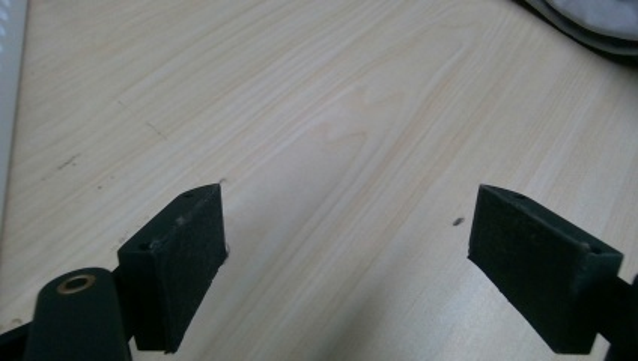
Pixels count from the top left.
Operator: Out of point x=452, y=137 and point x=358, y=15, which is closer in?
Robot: point x=452, y=137
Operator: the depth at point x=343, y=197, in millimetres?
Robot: 170
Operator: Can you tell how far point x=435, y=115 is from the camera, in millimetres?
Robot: 200
